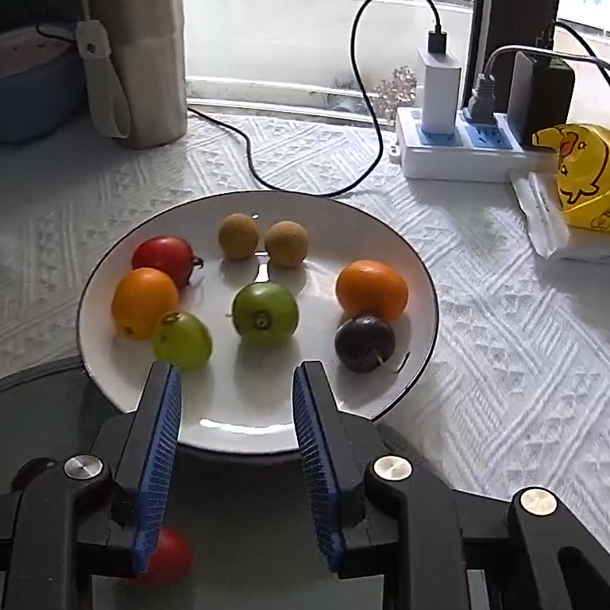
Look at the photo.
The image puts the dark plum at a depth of 21.2 centimeters.
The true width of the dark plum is 2.8 centimeters.
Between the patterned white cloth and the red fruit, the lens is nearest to the red fruit.
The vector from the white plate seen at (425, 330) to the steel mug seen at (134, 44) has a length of 28.5 centimeters.
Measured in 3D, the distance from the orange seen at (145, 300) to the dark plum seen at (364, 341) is 10.6 centimeters.
